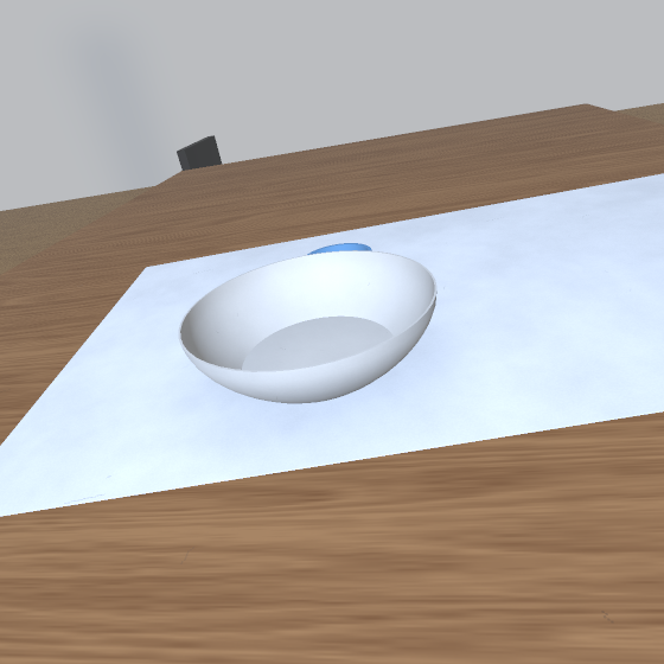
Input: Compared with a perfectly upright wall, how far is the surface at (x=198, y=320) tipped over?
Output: 18°.
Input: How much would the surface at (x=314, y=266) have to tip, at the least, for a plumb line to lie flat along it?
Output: 17°.
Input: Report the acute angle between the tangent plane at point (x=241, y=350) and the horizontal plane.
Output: 40°.
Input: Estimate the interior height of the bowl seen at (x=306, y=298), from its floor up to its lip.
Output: 3 cm.
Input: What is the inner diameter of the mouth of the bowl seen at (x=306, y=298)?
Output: 13 cm.
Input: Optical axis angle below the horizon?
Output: 28°.
